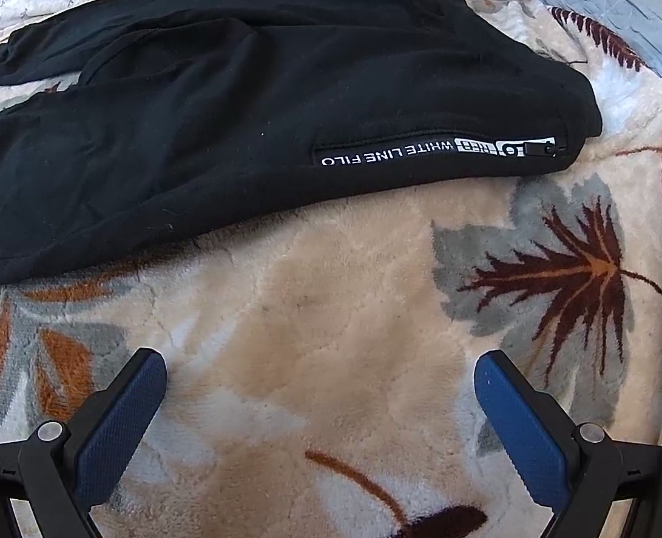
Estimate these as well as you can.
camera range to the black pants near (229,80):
185mm
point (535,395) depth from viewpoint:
84mm
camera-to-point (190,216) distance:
116mm
